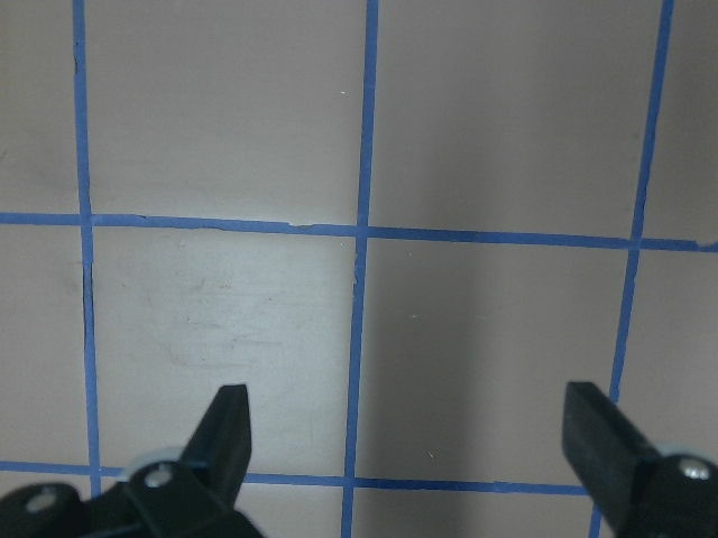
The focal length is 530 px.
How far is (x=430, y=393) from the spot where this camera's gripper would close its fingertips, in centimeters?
33.4

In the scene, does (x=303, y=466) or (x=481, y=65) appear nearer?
(x=481, y=65)

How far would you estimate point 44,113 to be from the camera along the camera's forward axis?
0.44 meters

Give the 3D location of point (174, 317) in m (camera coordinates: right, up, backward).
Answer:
(-0.173, -0.045, -0.468)

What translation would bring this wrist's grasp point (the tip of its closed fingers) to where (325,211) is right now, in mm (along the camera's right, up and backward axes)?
(-48, 87, -293)

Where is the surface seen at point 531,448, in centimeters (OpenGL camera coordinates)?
(15.3, -17.1, -49.1)

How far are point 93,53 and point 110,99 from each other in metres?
0.04

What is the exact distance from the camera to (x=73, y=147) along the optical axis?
1.451 feet

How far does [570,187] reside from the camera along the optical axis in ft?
1.48

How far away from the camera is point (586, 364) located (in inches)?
18.80

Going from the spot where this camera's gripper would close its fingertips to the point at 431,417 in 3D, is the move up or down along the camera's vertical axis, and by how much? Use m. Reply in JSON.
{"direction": "down", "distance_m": 0.101}

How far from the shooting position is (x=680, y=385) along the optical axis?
48.2cm

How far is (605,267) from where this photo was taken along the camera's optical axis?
46.3 cm

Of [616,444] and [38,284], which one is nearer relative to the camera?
[616,444]

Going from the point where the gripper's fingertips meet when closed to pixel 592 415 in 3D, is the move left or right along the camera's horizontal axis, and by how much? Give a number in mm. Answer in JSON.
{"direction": "right", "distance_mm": 42}

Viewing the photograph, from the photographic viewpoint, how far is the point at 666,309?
46.9cm

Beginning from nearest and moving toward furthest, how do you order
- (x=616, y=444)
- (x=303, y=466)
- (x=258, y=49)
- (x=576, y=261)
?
1. (x=616, y=444)
2. (x=258, y=49)
3. (x=576, y=261)
4. (x=303, y=466)

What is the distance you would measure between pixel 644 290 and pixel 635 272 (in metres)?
0.02

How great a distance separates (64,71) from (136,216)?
5.14 inches

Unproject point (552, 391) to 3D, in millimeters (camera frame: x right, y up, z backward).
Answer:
(169, -115, -482)

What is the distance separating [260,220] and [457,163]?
17.5cm

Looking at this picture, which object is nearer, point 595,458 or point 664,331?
point 595,458

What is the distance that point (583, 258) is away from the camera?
0.46 metres

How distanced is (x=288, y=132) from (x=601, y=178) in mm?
270

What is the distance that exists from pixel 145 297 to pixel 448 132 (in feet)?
0.99

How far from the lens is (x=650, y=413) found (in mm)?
486

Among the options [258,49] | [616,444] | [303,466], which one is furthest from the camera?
[303,466]
